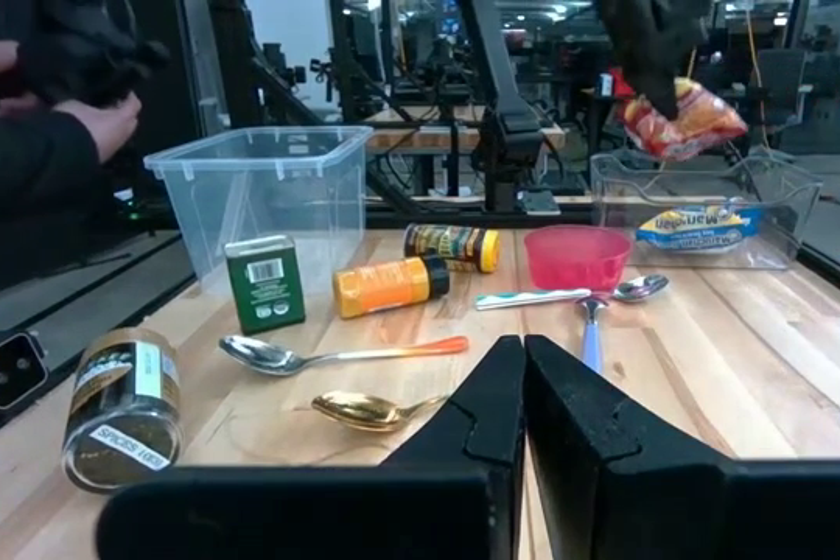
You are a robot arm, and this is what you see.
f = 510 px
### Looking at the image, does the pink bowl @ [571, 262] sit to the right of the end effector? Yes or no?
yes

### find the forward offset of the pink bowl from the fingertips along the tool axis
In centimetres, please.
40.5 cm

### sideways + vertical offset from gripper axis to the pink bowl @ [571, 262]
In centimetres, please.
right by 7.6 cm, down by 11.5 cm

